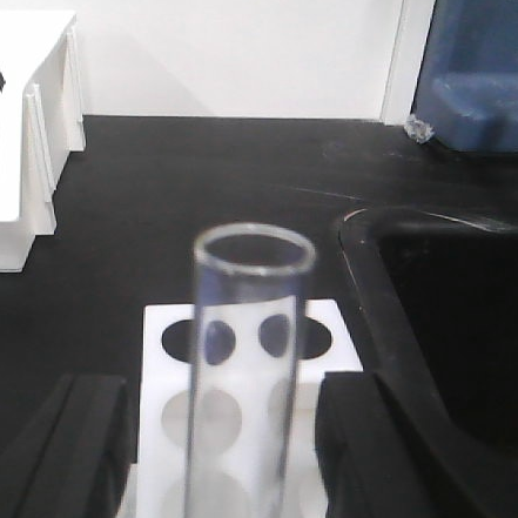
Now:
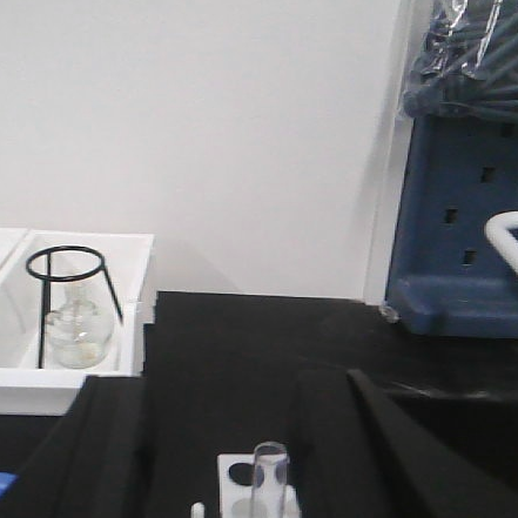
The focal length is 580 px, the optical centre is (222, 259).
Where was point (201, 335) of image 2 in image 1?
[153, 164]
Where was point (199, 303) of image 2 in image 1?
[152, 127]
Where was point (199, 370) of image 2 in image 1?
[147, 207]
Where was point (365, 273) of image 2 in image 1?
[385, 78]
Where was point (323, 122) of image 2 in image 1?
out of view
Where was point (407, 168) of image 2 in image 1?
out of view
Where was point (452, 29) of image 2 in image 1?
out of view
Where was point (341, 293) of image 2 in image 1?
[349, 110]
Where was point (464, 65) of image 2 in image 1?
out of view
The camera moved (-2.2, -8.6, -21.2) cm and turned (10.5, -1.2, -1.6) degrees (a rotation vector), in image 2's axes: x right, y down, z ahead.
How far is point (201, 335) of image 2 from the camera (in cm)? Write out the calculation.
In image 1: (153, 164)
Lens distortion: small
Without the rotation = (153, 164) rotated by (-10.5, 1.2, 1.6) degrees = (167, 270)
Shift in y = 270 − 335 = -65 px
Pixels from centre = 270 − 259 = 11 px
Depth = (focal length × move down − pixels from centre × move ahead) / shift = (580 × (-8.6) − 11 × (-21.2)) / (-65) = (-4988 − (-233.2)) / (-65) = -4754.8 / (-65) = 73.2 cm
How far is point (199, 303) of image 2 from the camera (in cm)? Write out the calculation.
In image 1: (152, 127)
Lens distortion: small
Without the rotation = (152, 127) rotated by (-10.5, 1.2, 1.6) degrees = (168, 234)
Shift in y = 234 − 303 = -69 px
Pixels from centre = 234 − 259 = -25 px
Depth = (focal length × move down − pixels from centre × move ahead) / shift = (580 × (-8.6) − (-25) × (-21.2)) / (-69) = (-4988 − 530) / (-69) = -5518 / (-69) = 80.0 cm
